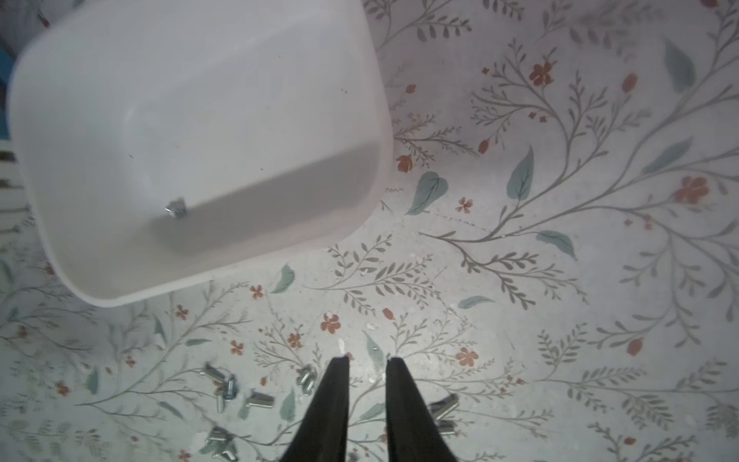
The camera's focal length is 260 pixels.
pixel (260, 388) vs pixel (626, 389) farther	pixel (260, 388)
greater camera distance (pixel (136, 117), pixel (67, 194))	pixel (136, 117)
pixel (495, 256) distance from pixel (67, 194)	12.3 inches
Euclidean distance pixel (626, 389) to pixel (417, 237)	6.4 inches
pixel (417, 237) z-depth	7.4 inches
depth reading for pixel (514, 95)	6.5 inches
